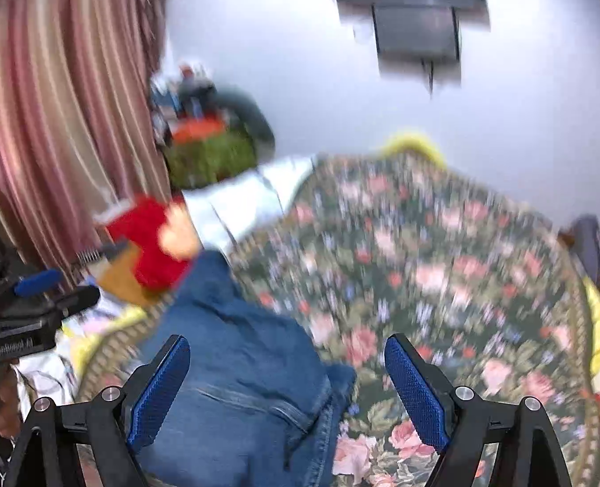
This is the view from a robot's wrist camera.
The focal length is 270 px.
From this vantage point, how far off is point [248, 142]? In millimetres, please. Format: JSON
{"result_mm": 1672}
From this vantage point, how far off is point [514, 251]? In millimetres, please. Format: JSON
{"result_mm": 397}
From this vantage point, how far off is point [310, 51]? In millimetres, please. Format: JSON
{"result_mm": 1234}
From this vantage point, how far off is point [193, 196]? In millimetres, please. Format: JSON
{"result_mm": 654}
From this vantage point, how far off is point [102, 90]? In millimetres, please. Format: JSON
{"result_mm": 1190}
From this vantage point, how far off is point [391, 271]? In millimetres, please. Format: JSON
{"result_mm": 406}
